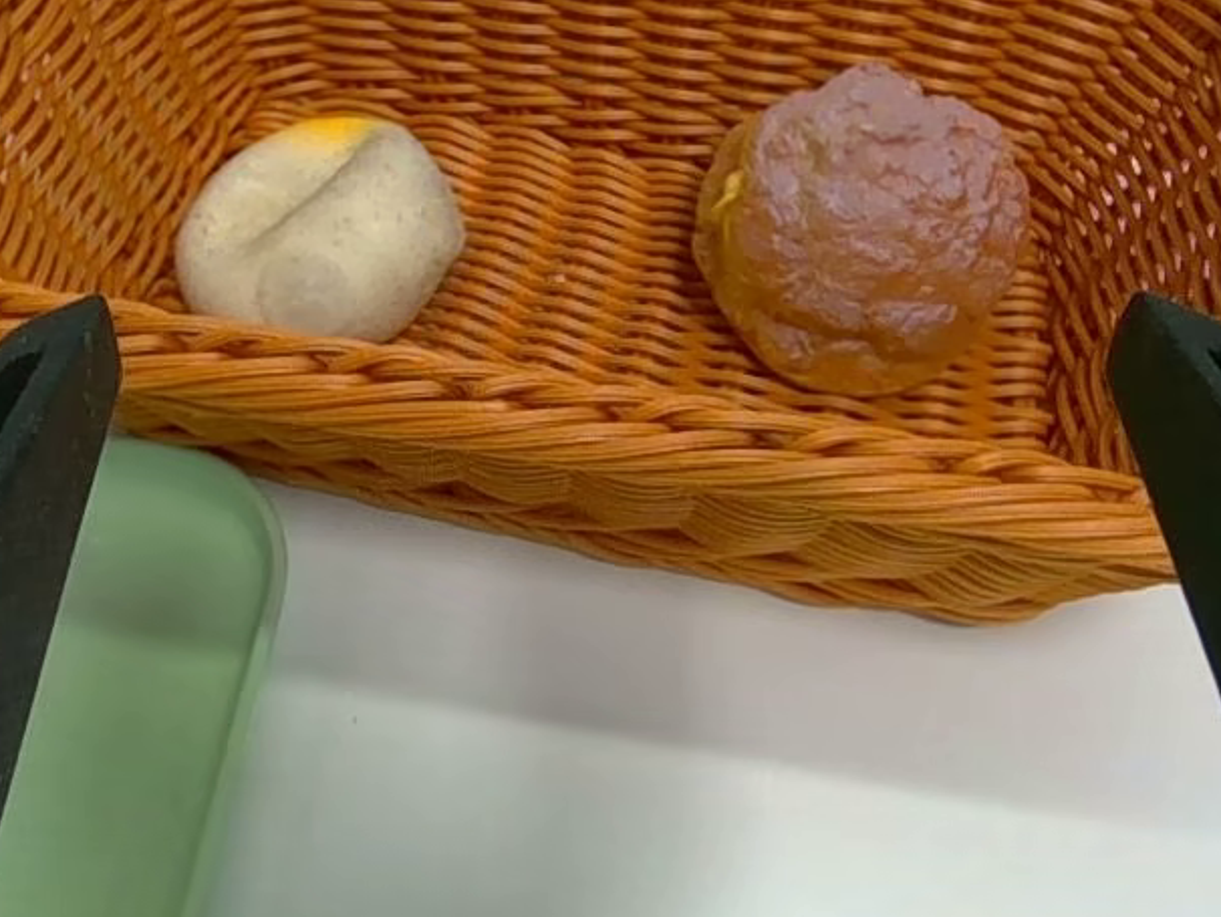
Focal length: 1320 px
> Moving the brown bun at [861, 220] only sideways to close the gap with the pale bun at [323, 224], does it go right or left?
Left.
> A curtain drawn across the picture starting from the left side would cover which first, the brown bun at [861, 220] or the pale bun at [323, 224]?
The pale bun.
